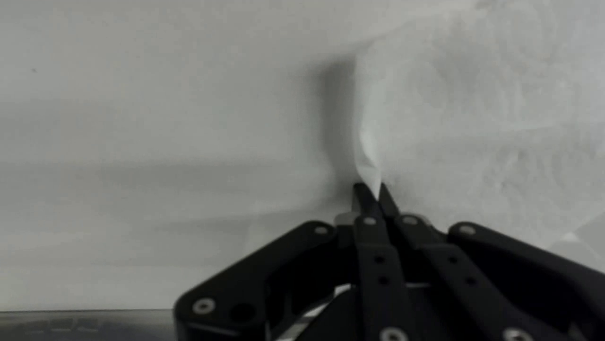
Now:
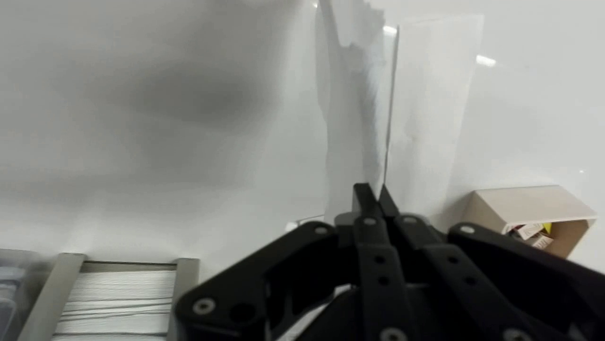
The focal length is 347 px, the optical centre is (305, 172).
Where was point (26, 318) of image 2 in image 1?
out of view
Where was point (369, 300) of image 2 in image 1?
on the gripper
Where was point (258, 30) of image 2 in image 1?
out of view
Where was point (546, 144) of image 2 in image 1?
out of view
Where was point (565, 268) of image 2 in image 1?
on the gripper
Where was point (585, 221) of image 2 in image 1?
out of view
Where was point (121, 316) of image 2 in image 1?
out of view
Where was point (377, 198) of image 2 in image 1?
on the gripper
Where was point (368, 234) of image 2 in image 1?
on the gripper
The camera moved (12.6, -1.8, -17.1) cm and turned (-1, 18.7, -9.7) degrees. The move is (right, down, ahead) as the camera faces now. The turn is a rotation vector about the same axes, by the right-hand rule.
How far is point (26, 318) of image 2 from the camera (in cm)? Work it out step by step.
Match in image 1: out of view, so can't triangulate
Depth by eye: about 32.0 cm
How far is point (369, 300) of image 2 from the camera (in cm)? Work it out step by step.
Match in image 1: it moves with the camera, so can't triangulate
Depth by eye: about 7.9 cm
